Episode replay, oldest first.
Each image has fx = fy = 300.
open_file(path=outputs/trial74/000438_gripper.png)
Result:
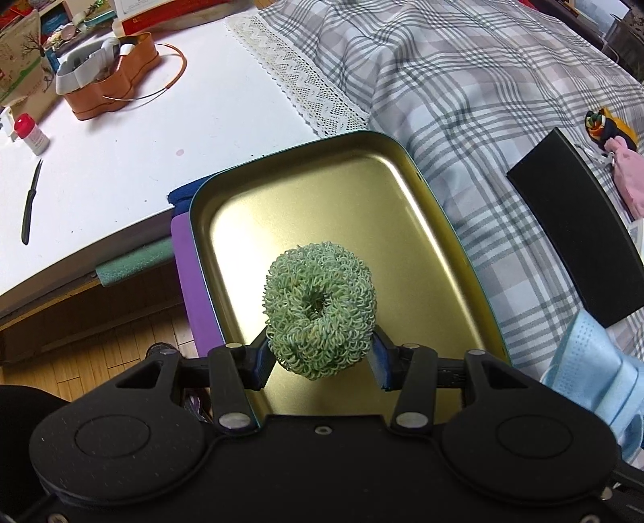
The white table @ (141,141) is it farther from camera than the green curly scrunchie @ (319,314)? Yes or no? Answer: yes
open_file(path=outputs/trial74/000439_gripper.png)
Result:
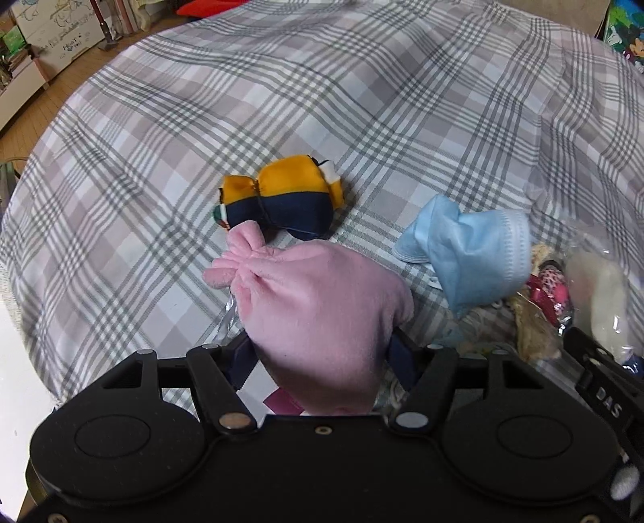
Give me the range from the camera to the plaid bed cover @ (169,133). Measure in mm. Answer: 240 millimetres
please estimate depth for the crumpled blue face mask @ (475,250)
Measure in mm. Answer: 136 millimetres
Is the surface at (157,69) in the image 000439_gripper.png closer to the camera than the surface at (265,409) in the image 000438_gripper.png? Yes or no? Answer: no
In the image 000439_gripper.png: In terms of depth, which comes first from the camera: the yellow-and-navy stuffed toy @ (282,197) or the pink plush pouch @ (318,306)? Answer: the pink plush pouch
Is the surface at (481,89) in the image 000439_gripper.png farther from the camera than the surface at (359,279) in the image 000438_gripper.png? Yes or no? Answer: yes
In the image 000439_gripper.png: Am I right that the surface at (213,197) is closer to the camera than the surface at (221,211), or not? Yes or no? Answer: no
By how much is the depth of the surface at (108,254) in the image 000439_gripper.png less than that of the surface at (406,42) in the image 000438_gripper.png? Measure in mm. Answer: 38 millimetres
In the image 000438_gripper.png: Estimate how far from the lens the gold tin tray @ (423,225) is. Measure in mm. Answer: 261 millimetres
